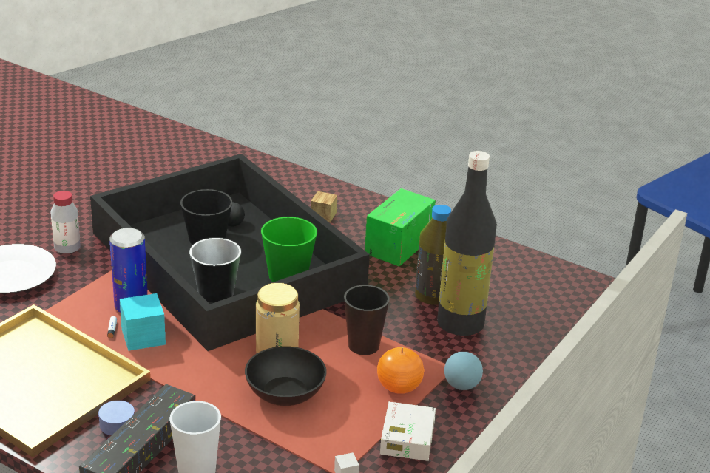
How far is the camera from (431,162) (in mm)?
4143

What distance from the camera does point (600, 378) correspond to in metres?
1.851

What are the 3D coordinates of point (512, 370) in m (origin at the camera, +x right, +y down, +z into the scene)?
(0.239, 0.204, 1.874)

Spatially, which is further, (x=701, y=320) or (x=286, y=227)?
(x=701, y=320)

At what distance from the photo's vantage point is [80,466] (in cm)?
159.9

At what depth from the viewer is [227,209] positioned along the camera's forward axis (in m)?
2.083

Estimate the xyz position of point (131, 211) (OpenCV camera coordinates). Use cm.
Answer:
(-39.1, -4.5, 215.7)

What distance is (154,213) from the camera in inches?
86.21

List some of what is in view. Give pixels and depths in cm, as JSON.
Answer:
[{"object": "cylinder", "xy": [114, 415], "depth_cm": 171.0}, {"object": "cube", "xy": [143, 321], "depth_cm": 185.0}]

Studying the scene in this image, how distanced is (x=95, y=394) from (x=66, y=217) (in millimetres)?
396

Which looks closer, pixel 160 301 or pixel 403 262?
pixel 160 301

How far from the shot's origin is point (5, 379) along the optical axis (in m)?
1.797

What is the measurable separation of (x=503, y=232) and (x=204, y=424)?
89.31 inches

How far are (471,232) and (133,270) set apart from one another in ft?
1.709

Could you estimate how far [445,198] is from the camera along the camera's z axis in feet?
12.941

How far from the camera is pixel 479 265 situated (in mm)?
1878

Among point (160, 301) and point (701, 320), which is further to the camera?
point (701, 320)

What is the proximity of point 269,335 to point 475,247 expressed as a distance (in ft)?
1.100
